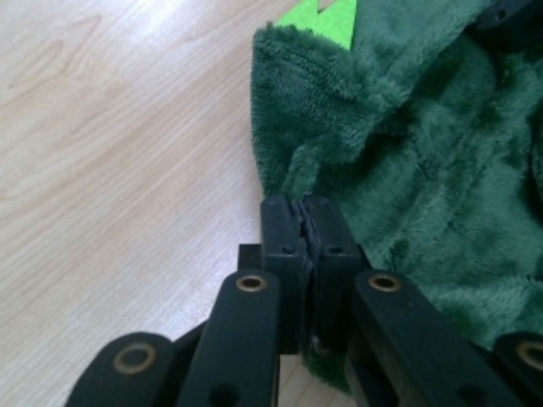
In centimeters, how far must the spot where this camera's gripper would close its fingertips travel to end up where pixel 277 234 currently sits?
2.7

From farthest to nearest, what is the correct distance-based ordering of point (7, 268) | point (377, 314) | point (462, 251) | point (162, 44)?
1. point (162, 44)
2. point (7, 268)
3. point (462, 251)
4. point (377, 314)

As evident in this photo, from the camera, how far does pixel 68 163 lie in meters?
0.164

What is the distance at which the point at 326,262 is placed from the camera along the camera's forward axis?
0.079 metres

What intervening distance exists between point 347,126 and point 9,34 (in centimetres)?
19.9

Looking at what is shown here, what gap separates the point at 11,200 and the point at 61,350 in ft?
0.231

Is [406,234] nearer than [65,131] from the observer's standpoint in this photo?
Yes

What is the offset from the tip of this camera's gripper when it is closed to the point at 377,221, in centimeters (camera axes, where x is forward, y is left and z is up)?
(0.7, -2.9, 0.2)

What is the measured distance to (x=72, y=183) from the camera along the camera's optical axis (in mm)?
161

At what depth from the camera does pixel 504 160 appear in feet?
0.484

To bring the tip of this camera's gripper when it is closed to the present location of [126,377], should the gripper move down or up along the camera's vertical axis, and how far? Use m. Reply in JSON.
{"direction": "down", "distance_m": 0.017}

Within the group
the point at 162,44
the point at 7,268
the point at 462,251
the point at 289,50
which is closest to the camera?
the point at 289,50

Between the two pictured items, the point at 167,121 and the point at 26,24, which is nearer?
the point at 167,121

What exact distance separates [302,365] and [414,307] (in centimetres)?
8.4

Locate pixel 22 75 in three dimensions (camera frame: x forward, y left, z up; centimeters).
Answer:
(18.2, 12.7, 6.6)

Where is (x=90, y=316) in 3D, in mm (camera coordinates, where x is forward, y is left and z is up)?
(140, 71, -44)

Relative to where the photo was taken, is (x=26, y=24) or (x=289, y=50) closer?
(x=289, y=50)

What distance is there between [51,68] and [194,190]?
0.342 feet

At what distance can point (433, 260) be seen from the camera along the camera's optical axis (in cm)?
12.1

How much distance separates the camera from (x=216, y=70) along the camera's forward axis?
0.612 feet

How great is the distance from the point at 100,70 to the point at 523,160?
0.650 feet

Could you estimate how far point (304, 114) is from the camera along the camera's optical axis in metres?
0.109

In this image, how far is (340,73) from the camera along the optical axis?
98 mm

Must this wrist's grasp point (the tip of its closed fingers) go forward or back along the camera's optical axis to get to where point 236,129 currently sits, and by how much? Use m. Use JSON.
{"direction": "forward", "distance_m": 0.060}

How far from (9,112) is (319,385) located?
0.187m

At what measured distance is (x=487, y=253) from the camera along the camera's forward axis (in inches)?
5.08

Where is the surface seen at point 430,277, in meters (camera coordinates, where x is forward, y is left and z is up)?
(0.122, -0.052, -0.024)
